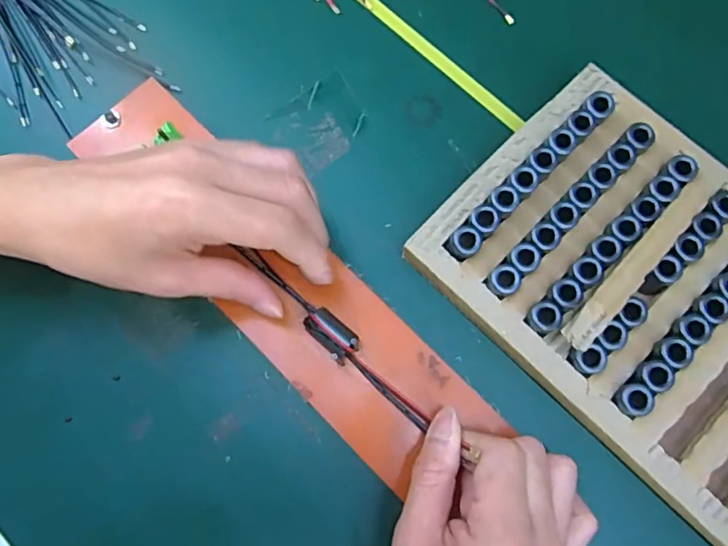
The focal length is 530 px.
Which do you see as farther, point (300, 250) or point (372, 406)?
point (372, 406)

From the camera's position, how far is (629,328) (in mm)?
290

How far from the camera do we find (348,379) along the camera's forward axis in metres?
0.31

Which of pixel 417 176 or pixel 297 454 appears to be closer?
pixel 297 454

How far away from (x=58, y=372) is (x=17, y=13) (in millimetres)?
260

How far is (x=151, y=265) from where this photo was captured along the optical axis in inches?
10.18

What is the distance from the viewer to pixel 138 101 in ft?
1.18

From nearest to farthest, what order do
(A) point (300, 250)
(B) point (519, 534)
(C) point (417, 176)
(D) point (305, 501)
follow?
1. (B) point (519, 534)
2. (A) point (300, 250)
3. (D) point (305, 501)
4. (C) point (417, 176)

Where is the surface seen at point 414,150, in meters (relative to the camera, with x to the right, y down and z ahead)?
(0.034, -0.082, 0.358)

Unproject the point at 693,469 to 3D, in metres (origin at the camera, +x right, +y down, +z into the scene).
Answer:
(0.174, 0.103, 0.277)

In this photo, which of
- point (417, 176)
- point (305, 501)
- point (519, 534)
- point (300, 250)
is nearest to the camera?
point (519, 534)

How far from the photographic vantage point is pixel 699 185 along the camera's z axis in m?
0.31

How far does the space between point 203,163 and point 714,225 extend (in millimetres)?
282

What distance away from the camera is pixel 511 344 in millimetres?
301

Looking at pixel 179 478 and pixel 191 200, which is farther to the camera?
pixel 179 478

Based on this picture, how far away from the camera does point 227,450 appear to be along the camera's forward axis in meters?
0.31

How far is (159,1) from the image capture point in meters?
0.39

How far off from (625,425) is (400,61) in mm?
274

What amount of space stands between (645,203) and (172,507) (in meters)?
0.33

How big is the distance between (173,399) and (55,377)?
7.2 cm

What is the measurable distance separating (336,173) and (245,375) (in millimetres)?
142

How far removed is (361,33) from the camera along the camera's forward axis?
0.38m

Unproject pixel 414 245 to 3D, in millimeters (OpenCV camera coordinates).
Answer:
(30, -16, 314)
